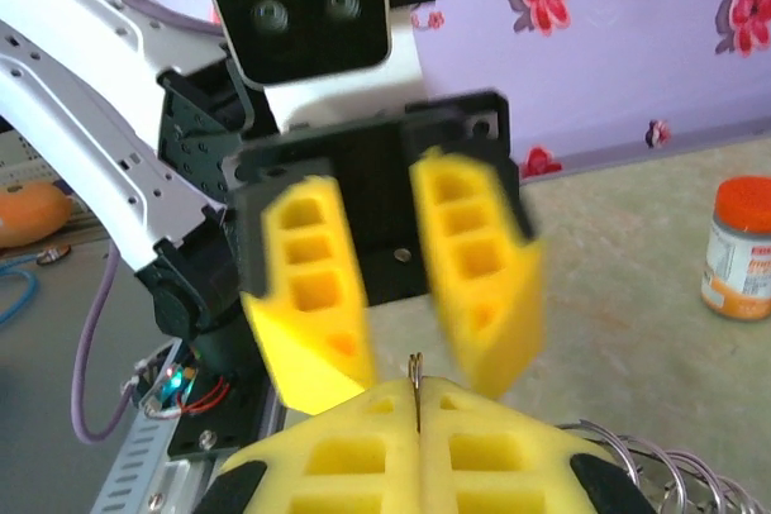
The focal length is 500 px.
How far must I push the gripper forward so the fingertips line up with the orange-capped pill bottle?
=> 9.6 inches
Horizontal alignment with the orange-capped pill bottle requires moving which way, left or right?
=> right
